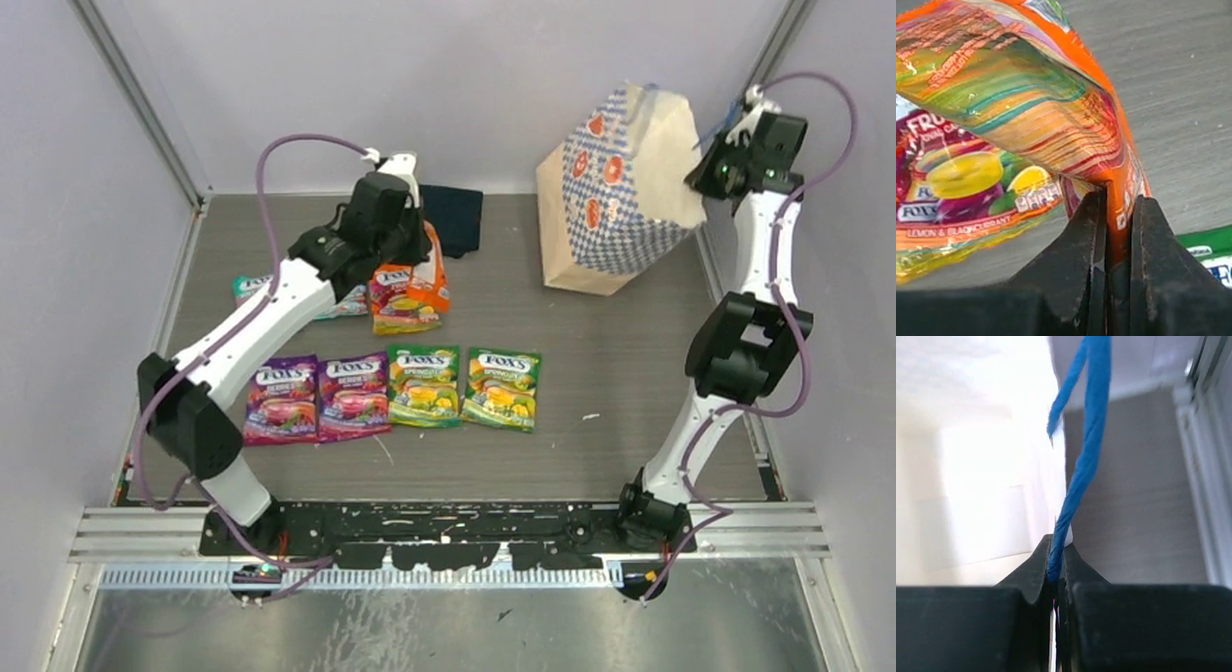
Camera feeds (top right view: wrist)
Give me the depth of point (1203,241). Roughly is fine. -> About 401 mm
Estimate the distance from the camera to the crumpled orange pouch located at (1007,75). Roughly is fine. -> About 110 mm
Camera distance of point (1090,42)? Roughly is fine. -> About 410 mm
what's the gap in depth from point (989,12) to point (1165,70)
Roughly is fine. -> About 304 mm
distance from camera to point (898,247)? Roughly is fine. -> About 359 mm
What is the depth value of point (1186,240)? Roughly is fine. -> About 403 mm
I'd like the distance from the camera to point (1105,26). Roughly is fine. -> About 413 mm
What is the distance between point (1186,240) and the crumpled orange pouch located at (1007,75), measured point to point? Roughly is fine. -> About 323 mm
